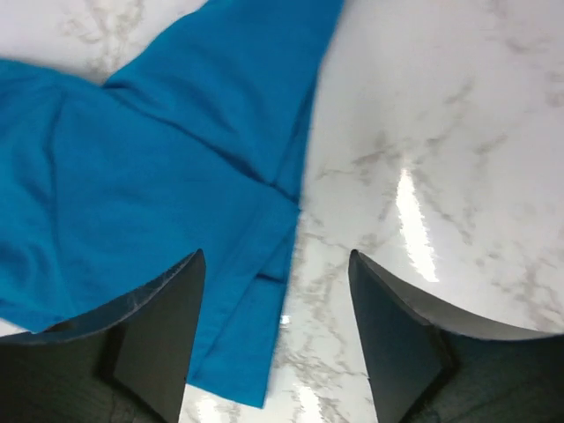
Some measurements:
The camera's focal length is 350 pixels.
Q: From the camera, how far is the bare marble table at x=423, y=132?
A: 0.197 m.
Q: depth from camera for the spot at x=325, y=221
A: 0.221 m.
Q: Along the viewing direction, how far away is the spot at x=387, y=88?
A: 0.196 m.
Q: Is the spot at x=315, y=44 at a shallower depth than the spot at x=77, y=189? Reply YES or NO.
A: YES.
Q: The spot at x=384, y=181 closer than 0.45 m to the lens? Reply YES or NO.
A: YES.
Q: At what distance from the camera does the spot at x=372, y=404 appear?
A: 0.244 m.
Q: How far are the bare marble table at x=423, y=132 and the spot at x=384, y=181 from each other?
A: 0.035 m.
